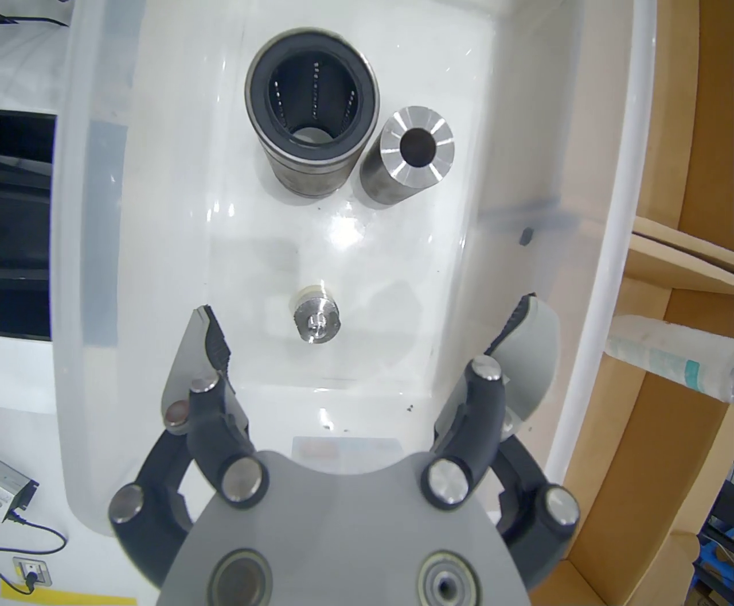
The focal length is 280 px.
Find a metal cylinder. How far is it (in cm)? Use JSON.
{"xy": [312, 95], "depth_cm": 12.7}
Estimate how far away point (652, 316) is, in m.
0.232
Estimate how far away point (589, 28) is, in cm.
10.9
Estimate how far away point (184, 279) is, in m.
0.170
